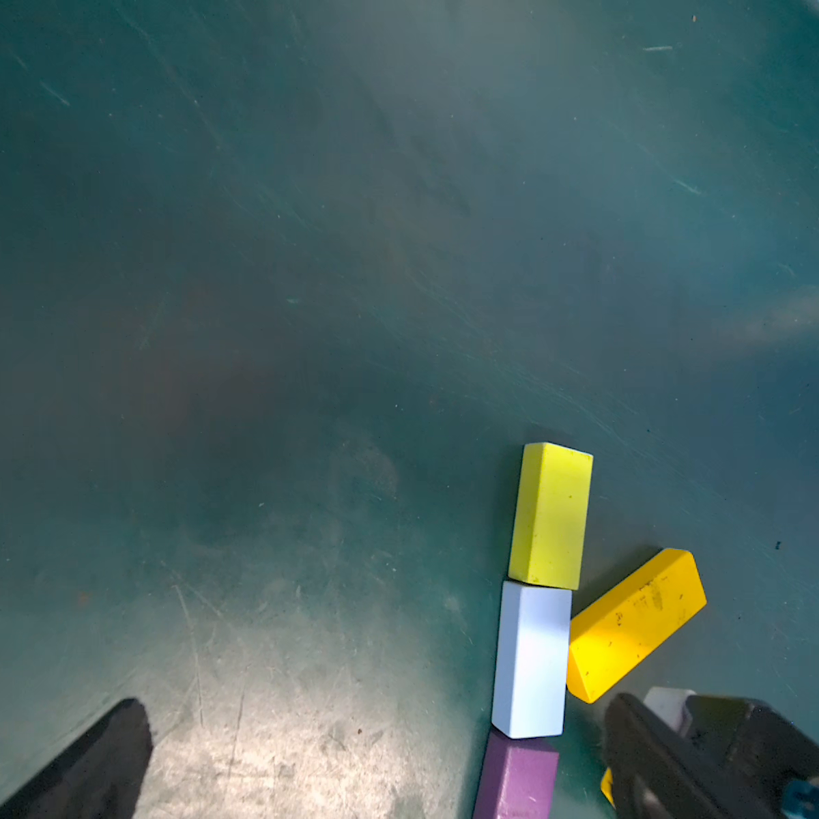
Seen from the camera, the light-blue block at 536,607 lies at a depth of 19.9 centimetres.
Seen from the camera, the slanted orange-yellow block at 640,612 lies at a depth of 22.5 centimetres.
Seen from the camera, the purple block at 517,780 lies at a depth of 19.2 centimetres.
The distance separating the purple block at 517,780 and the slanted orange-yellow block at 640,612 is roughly 9.5 centimetres.
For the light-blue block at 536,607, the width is 3.2 centimetres.
